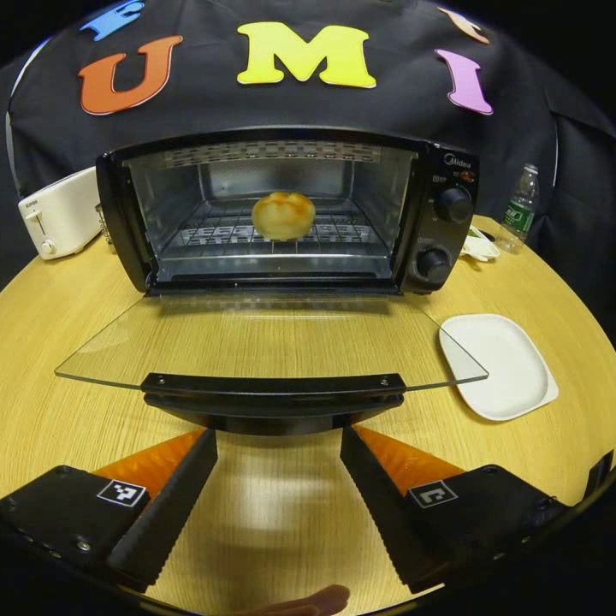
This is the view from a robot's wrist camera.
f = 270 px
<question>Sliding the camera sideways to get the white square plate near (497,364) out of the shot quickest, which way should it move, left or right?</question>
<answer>left</answer>
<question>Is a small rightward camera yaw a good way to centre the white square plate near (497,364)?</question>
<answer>yes</answer>
